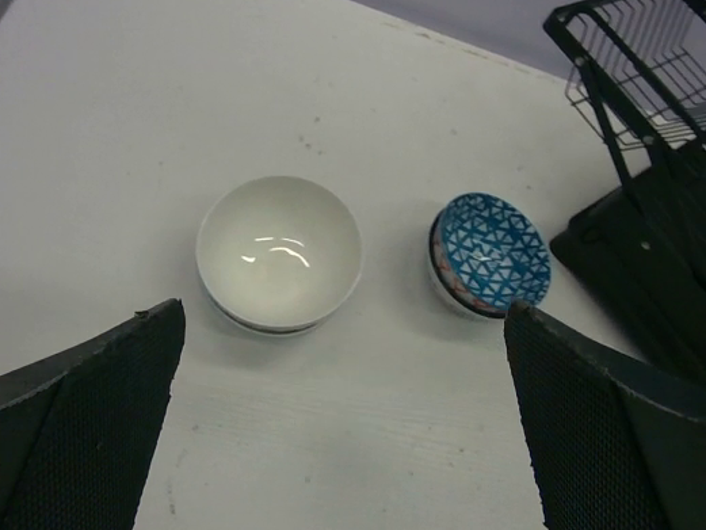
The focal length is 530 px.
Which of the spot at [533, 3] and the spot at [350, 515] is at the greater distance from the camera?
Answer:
the spot at [533, 3]
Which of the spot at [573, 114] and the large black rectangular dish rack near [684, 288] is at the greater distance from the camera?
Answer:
the spot at [573, 114]
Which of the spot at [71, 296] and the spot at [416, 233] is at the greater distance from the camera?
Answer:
the spot at [416, 233]
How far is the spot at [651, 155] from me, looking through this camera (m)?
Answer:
0.454 m
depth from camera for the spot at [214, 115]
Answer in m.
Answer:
0.515 m
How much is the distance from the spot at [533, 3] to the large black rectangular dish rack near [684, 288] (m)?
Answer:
0.391 m
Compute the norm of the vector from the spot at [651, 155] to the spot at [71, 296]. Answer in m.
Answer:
0.496 m
